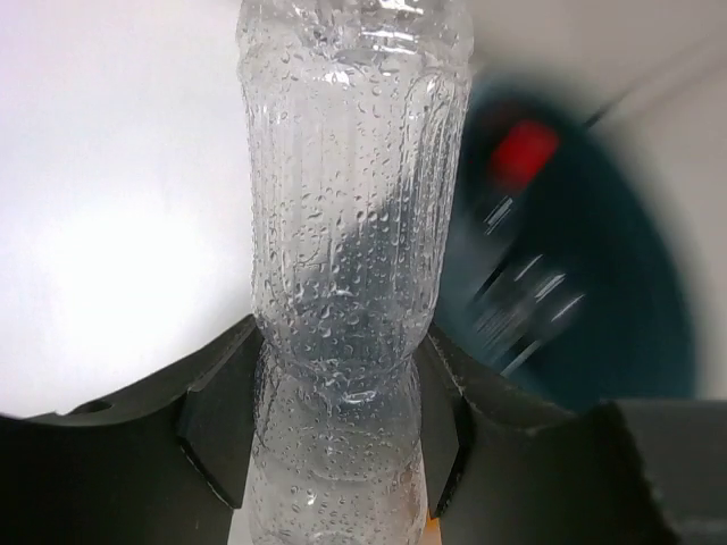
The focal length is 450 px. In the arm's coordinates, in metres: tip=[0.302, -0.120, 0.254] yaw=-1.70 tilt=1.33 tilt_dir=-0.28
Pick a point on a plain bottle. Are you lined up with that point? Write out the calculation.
Plain bottle: pixel (352, 204)
Going straight down, the gripper lands at: (338, 326)
Error right in the picture ≈ -0.027 m, after correcting for the viewing angle (in raw pixels, the point is right of the landing spot)
Error up in the picture ≈ 0.011 m
Picture right, in the arm's axes = (cos(yaw), sin(yaw)) = (cos(-1.70), sin(-1.70)) = (-0.129, -0.992)
Picture up, in the arm's axes = (-sin(yaw), cos(yaw)) = (0.992, -0.129)
Move = error right · picture right + error up · picture up = -0.027 · (-0.129, -0.992) + 0.011 · (0.992, -0.129) = (0.014, 0.025) m
Target = tip + move = (0.302, -0.120) + (0.014, 0.025) = (0.316, -0.095) m
Distance to move = √(0.014² + 0.025²) = 0.029 m
Lined up (within 0.02 m)? 0.029 ≥ 0.02, so no
